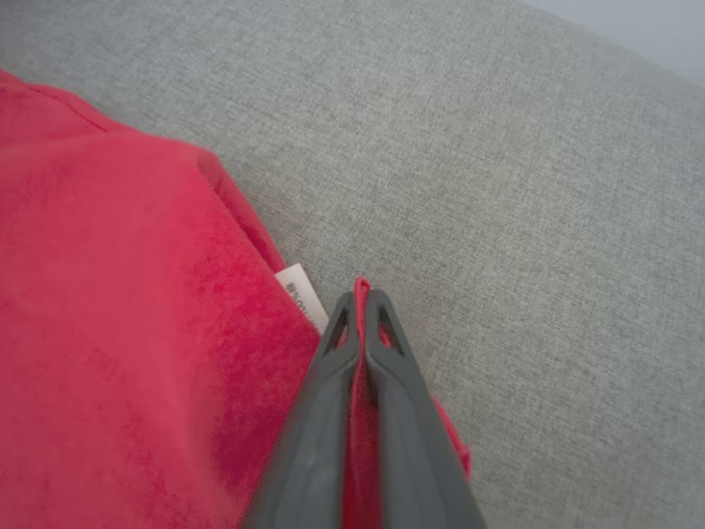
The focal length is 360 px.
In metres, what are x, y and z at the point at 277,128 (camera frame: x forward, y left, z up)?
(0.140, 0.028, 0.050)

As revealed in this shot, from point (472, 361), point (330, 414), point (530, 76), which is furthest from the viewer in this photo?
point (530, 76)

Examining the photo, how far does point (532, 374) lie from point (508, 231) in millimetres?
51

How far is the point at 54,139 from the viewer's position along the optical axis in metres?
0.126

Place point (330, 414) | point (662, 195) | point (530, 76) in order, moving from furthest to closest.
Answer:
point (530, 76)
point (662, 195)
point (330, 414)

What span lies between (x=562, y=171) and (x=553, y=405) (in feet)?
0.295

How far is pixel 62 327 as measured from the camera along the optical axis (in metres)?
0.105

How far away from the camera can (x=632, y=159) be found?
0.474 feet

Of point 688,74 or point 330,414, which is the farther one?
point 688,74

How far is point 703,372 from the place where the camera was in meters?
0.112

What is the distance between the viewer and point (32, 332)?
0.344ft

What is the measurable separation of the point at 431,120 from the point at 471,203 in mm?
39

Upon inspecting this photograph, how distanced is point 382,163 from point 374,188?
0.011 metres

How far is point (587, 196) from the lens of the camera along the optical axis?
13.6 centimetres

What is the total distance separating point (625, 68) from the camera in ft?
0.551

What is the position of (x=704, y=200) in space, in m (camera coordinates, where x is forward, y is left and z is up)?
(0.139, -0.147, 0.027)

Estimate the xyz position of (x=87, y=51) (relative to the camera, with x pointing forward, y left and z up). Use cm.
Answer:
(15.2, 10.6, 8.5)

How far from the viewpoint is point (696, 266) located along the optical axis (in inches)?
5.00

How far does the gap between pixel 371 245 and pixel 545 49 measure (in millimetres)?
135

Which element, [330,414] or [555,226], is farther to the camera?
[555,226]

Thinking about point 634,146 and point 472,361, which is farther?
point 634,146

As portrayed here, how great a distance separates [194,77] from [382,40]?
80 millimetres

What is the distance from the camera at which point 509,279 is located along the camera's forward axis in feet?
0.397
